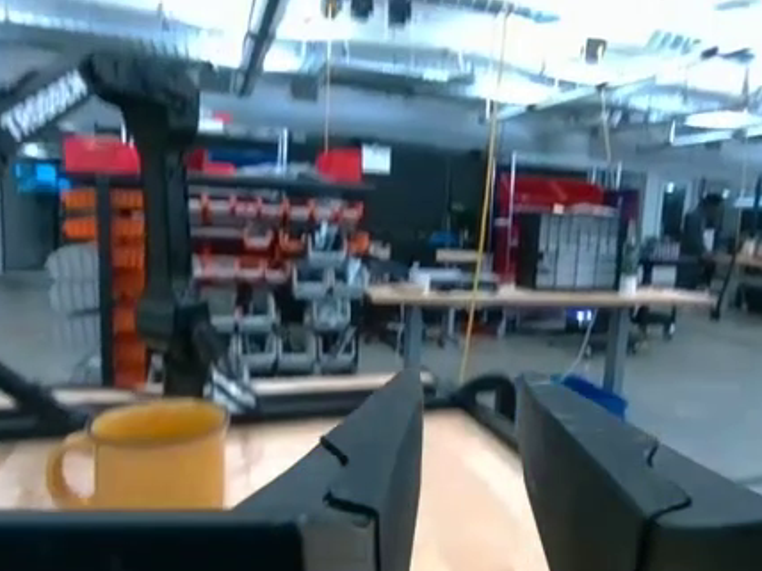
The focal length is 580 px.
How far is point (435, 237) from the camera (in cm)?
407.4
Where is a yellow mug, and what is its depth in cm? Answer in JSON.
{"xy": [152, 442], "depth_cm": 43.0}
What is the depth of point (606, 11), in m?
4.150
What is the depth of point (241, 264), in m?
2.225
